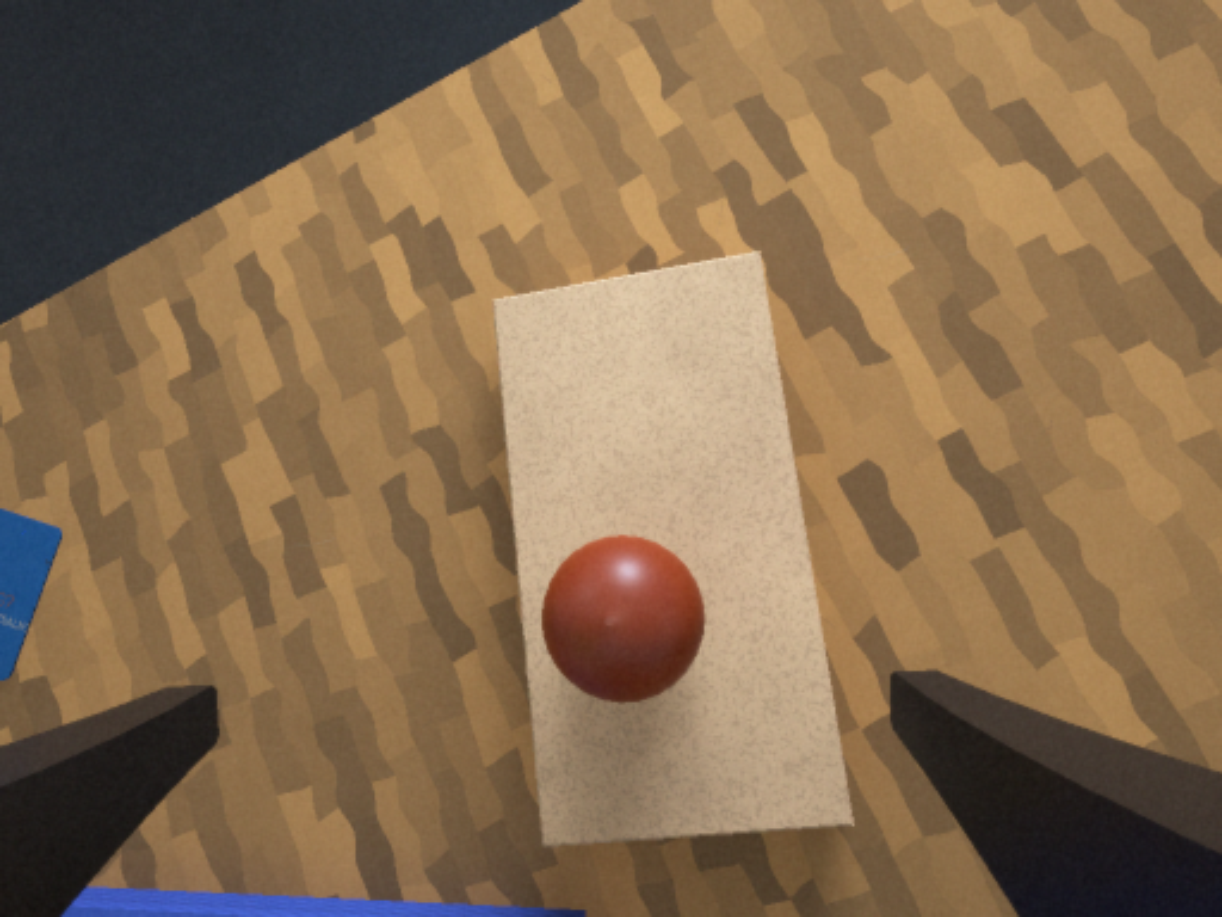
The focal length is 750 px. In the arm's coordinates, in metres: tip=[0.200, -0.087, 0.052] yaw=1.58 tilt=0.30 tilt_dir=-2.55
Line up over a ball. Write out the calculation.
Ball: at (624, 619)
Where the gripper would land: (604, 671)
Error right in the picture ≈ 0.005 m
Error up in the picture ≈ 0.011 m
Picture right, in the arm's axes = (cos(yaw), sin(yaw)) = (cos(1.58), sin(1.58)) = (-0.009, 1.000)
Picture up, in the arm's axes = (-sin(yaw), cos(yaw)) = (-1.000, -0.009)
Move = error right * picture right + error up * picture up = 0.005 * (-0.009, 1.000) + 0.011 * (-1.000, -0.009) = (-0.011, 0.005) m
Goal = tip + move = (0.200, -0.087) + (-0.011, 0.005) = (0.189, -0.082) m
Distance to move = sqrt((-0.011)^2 + 0.005^2) = 0.012 m
Lined up already (within 0.02 m)? 0.012 < 0.02, so yes
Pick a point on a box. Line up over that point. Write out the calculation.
Box: at (705, 481)
Where the gripper would land: (604, 671)
Error right in the picture ≈ 0.022 m
Error up in the picture ≈ 0.046 m
Picture right, in the arm's axes = (cos(yaw), sin(yaw)) = (cos(1.58), sin(1.58)) = (-0.009, 1.000)
Picture up, in the arm's axes = (-sin(yaw), cos(yaw)) = (-1.000, -0.009)
Move = error right * picture right + error up * picture up = 0.022 * (-0.009, 1.000) + 0.046 * (-1.000, -0.009) = (-0.046, 0.022) m
Goal = tip + move = (0.200, -0.087) + (-0.046, 0.022) = (0.154, -0.065) m
Distance to move = sqrt((-0.046)^2 + 0.022^2) = 0.051 m
Lined up already (within 0.02 m)? 0.051 >= 0.02, so no
